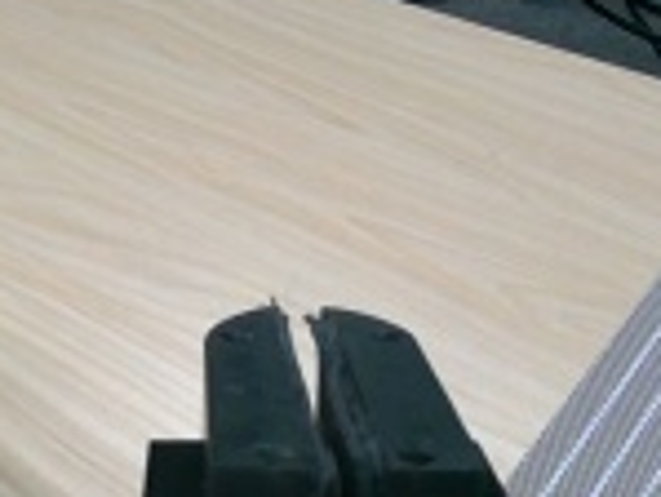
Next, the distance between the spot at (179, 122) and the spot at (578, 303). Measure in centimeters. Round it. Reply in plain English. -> The vector from the spot at (179, 122) to the spot at (578, 303) has a length of 22 centimeters.
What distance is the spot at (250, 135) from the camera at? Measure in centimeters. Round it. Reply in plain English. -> The spot at (250, 135) has a depth from the camera of 47 centimeters.
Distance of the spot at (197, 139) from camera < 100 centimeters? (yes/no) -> yes
